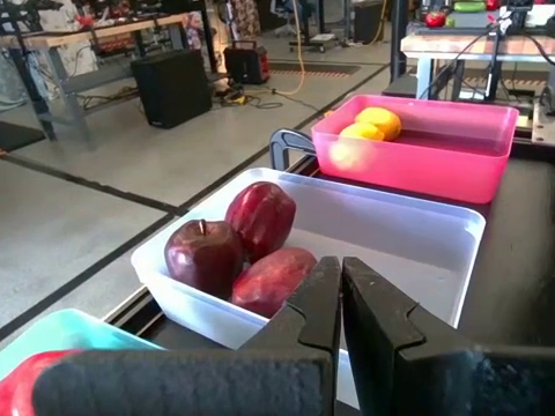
1. Find the distance between the point at (310, 228) and the camera. (Unit: m)
~0.43 m
2. How far is the point at (90, 179) from me, looking through this camera (m)?
~2.69 m
3. Tell me the distance from the viewpoint to the point at (38, 98). (Unit: m)
~3.46 m
4. Does the camera see the point at (285, 187) from a shorter distance than the point at (72, 288)? True or false?
True
5. Depth of the point at (365, 251) from the viewer (m)?
~0.39 m
6. If I'm looking through this camera, how far away is the point at (82, 302) (m)?
~1.64 m
